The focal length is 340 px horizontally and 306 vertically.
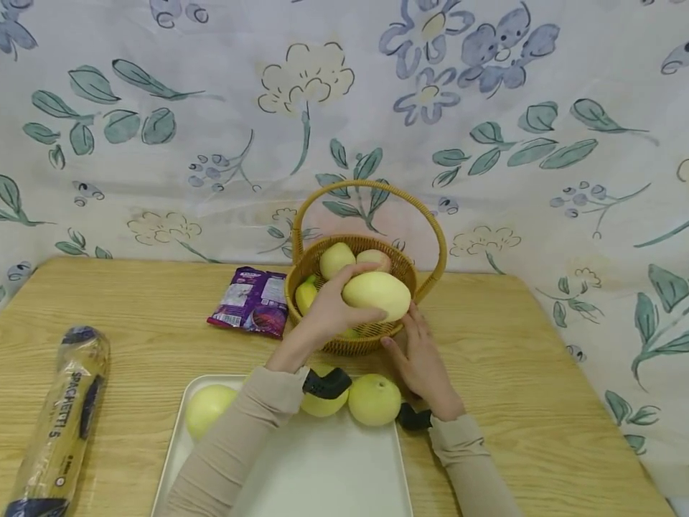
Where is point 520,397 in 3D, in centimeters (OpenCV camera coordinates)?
(27.7, 24.3, 55.8)

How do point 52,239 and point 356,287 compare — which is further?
point 52,239

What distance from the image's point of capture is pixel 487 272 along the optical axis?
0.757 meters

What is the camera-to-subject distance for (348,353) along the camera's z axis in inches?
22.45

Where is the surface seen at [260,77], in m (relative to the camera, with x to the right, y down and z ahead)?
(-0.109, -0.262, 0.438)

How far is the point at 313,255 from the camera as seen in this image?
65.9 cm

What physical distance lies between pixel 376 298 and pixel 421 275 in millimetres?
233

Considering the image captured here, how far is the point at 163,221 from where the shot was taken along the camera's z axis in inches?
23.58

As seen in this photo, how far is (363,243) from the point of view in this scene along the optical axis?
27.35 inches

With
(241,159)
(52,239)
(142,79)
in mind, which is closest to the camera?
(142,79)

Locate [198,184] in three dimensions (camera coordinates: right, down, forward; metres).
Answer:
(-0.240, -0.135, 0.545)

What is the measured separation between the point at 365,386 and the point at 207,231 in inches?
16.31

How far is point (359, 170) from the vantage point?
0.570 metres

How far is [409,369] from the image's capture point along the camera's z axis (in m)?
0.492

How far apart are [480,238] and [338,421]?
462 mm

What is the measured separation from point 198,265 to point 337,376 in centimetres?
43.0

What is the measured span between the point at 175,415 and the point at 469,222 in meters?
0.607

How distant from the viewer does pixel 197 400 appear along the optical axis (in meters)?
0.427

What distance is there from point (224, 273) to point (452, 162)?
474mm

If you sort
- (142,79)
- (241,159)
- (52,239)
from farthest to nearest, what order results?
1. (52,239)
2. (241,159)
3. (142,79)

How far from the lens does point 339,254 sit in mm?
660

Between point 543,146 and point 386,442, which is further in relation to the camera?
point 543,146

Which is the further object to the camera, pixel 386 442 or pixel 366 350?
pixel 366 350
